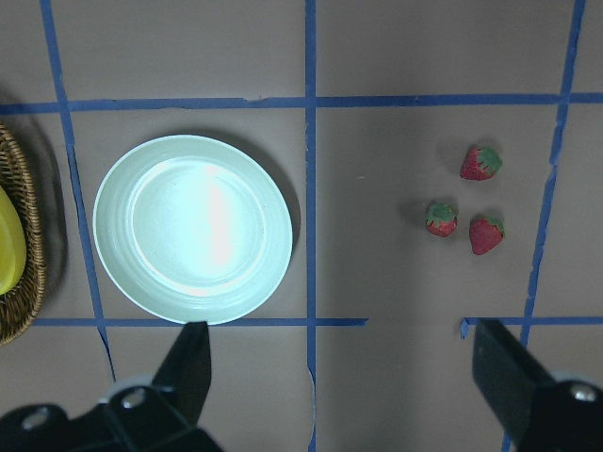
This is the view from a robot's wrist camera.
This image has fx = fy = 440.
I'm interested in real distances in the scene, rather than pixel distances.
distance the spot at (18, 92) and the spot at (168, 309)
253 mm.
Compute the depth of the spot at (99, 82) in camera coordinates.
410 mm.
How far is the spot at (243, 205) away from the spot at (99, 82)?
175 mm.
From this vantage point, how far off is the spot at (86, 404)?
527 mm.
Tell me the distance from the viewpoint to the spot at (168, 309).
463 mm.
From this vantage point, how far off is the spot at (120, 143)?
428 mm.
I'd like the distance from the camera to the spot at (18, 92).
414 mm.
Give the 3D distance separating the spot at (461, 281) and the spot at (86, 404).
460 mm.
